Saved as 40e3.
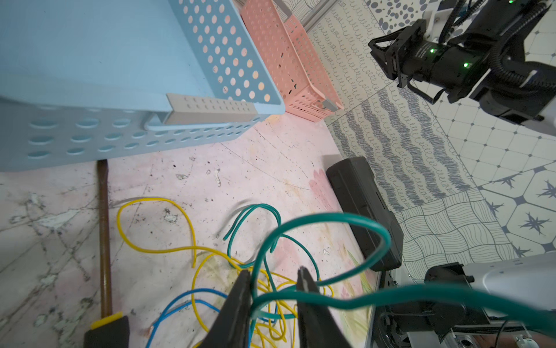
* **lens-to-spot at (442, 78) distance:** 32.0 centimetres
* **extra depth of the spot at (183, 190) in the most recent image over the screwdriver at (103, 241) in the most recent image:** 5.7 centimetres
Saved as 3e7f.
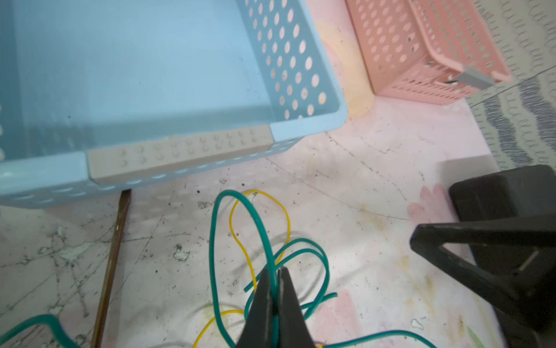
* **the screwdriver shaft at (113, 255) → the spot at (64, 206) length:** 4.6 centimetres
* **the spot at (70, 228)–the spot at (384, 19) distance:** 39.4 centimetres
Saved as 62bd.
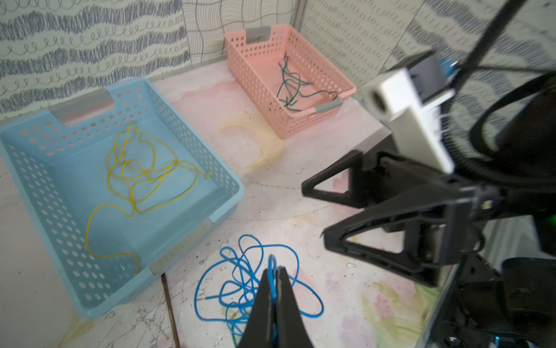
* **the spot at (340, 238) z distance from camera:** 14.1 centimetres
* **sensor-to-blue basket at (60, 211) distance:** 27.1 centimetres
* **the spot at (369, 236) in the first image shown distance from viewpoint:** 41.2 centimetres
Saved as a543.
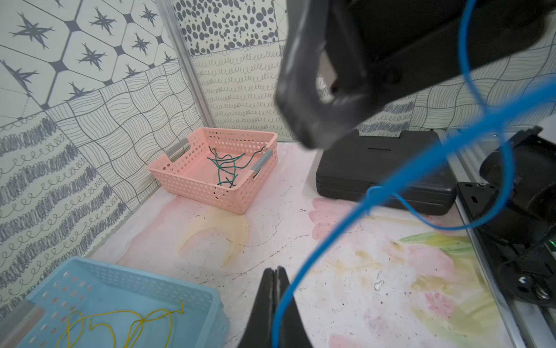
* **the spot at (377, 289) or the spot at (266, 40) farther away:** the spot at (266, 40)
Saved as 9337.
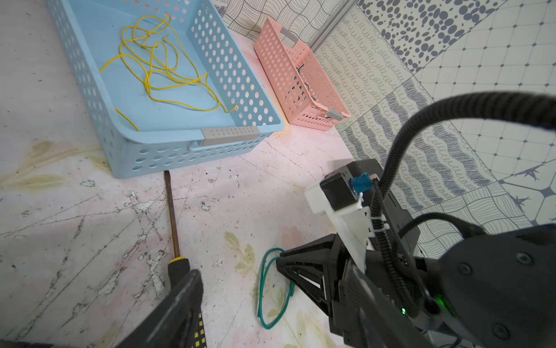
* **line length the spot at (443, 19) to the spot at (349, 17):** 28.7 centimetres
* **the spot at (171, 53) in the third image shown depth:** 49.2 centimetres
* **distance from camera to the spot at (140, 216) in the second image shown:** 14.5 centimetres
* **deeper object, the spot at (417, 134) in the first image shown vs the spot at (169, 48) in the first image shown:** the spot at (417, 134) in the first image shown
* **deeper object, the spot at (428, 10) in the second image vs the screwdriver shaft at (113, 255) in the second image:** the spot at (428, 10) in the second image
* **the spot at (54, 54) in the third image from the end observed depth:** 36.1 centimetres
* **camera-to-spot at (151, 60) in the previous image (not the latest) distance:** 56.6 centimetres
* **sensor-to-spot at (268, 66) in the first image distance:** 43.0 centimetres
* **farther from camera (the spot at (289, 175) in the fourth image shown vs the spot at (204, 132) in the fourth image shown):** the spot at (204, 132) in the fourth image shown
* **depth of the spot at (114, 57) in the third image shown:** 42.1 centimetres
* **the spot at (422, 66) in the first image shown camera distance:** 34.1 centimetres
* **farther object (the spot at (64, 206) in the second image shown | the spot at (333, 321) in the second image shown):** the spot at (333, 321) in the second image shown
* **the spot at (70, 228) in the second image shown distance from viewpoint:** 12.9 centimetres
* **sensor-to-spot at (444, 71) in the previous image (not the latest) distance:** 8.2 centimetres
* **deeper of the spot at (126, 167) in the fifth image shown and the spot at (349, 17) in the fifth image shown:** the spot at (349, 17) in the fifth image shown
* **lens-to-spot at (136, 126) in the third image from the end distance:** 39.7 centimetres
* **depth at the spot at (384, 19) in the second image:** 26.8 centimetres
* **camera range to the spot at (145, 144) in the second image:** 8.2 centimetres
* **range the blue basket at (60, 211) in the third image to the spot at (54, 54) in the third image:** 29.1 centimetres
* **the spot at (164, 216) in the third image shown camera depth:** 32.4 centimetres
